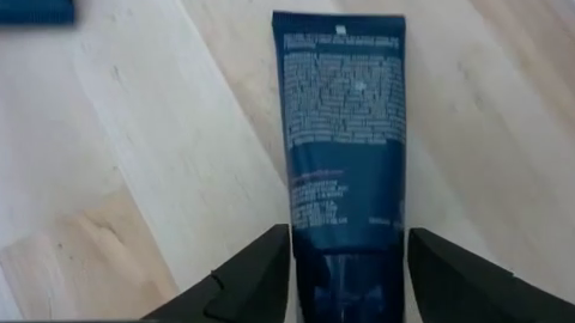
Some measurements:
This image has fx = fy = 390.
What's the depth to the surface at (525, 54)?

It's about 13.9 cm away.

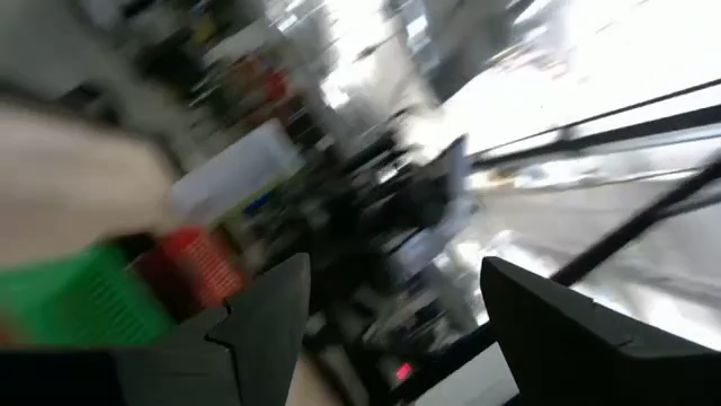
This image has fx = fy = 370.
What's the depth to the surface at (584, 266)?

It's about 83.4 cm away.

